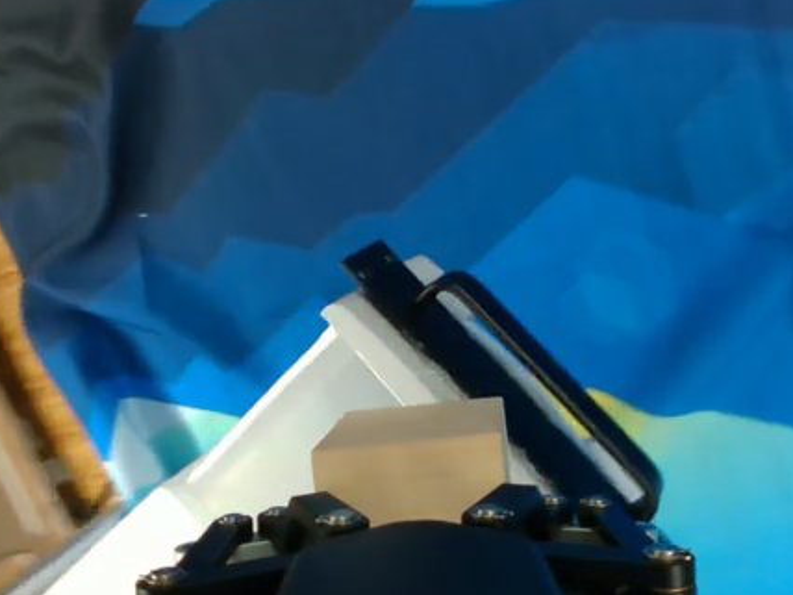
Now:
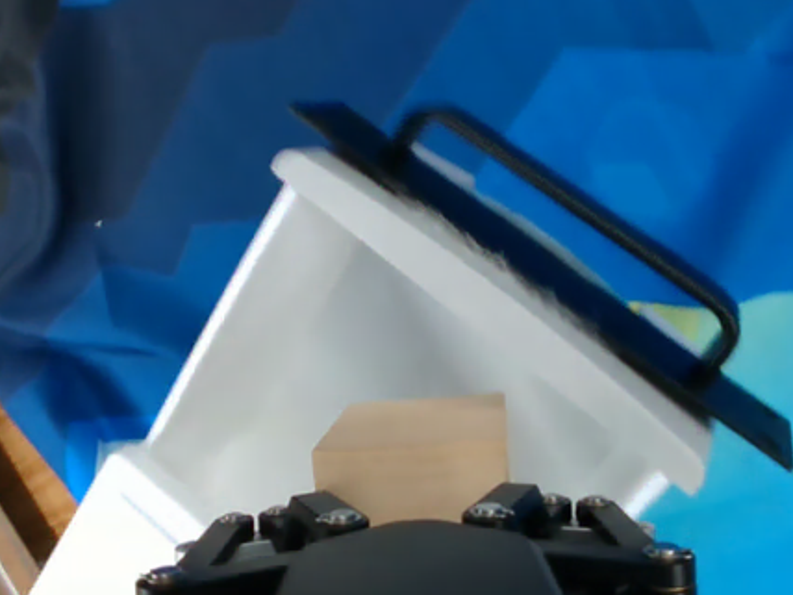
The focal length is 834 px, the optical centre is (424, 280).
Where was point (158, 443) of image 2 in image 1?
[197, 481]
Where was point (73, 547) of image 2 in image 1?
[114, 544]
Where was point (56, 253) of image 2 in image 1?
[101, 235]
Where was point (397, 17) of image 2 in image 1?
[438, 111]
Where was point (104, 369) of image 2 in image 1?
[130, 337]
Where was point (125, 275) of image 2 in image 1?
[160, 265]
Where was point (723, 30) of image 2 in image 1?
[711, 197]
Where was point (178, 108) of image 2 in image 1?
[230, 136]
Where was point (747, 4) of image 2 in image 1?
[735, 181]
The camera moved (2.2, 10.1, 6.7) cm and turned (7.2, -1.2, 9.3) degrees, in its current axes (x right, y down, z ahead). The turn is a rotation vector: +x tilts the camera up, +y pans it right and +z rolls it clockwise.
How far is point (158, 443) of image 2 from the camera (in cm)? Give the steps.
Match in image 1: (197, 481)
Lens distortion: small
With the camera's turn undone = (197, 481) rotated by (-7.2, 1.2, -9.3) degrees = (252, 629)
Disparity in y = 629 - 443 = 186 px
Pixels from centre = 629 - 280 = 349 px
Depth = (focal length × move down - pixels from centre × move ahead) / disparity = (834 × 10.1 - 349 × 6.7) / 186 = (8423.4 - 2338.3) / 186 = 6085.1 / 186 = 32.7 cm
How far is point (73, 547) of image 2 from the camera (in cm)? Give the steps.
Match in image 1: (114, 544)
Lens distortion: small
With the camera's turn undone = (114, 544) rotated by (-7.2, 1.2, -9.3) degrees = (175, 710)
Disparity in y = 710 - 547 = 163 px
Pixels from centre = 710 - 280 = 430 px
Depth = (focal length × move down - pixels from centre × move ahead) / disparity = (834 × 10.1 - 430 × 6.7) / 163 = (8423.4 - 2881) / 163 = 5542.4 / 163 = 34.0 cm
